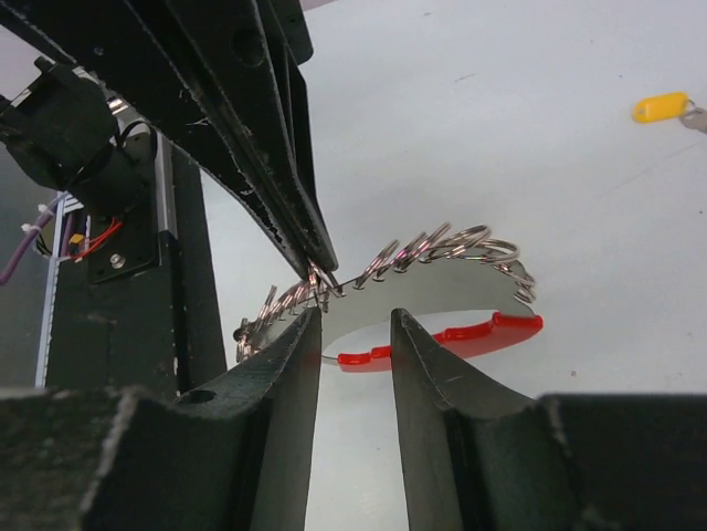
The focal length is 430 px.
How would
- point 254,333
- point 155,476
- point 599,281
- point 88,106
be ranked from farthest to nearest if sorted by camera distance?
point 88,106, point 599,281, point 254,333, point 155,476

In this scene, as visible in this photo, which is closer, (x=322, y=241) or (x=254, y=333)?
(x=322, y=241)

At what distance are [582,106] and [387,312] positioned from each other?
0.382 m

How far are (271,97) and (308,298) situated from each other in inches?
2.92

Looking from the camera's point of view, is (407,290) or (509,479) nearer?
(509,479)

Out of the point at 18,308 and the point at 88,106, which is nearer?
the point at 88,106

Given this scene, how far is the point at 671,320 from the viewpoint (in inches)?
12.23

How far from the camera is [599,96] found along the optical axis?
0.430 meters

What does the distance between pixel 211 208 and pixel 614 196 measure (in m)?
0.382

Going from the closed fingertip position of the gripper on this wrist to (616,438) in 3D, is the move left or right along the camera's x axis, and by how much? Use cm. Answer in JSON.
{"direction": "right", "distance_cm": 2.1}

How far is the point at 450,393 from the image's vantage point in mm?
77

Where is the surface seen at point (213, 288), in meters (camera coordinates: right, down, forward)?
(-0.134, 0.018, 0.399)

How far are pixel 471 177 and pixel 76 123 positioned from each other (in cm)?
34.7

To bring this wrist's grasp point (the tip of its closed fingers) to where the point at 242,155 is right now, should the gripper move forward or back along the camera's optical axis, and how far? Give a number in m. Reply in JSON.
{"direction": "back", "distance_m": 0.022}

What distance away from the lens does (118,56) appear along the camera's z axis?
0.102 meters

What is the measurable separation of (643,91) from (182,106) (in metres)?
0.472

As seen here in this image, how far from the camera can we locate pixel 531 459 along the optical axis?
0.036 m

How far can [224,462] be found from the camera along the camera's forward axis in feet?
0.172

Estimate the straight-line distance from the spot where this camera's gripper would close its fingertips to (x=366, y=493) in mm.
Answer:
193

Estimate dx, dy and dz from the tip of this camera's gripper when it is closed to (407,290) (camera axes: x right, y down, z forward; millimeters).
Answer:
(18, -9, 0)

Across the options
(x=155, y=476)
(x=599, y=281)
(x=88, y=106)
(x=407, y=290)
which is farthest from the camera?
(x=88, y=106)

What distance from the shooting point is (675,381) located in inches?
11.42

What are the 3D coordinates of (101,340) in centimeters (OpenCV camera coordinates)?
(-22.9, 6.4, 38.2)

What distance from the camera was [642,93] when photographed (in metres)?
0.423

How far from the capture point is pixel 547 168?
15.64 inches

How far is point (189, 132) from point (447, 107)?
1.281 ft

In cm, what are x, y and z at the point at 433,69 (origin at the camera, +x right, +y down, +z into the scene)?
(8.6, -22.9, 49.4)
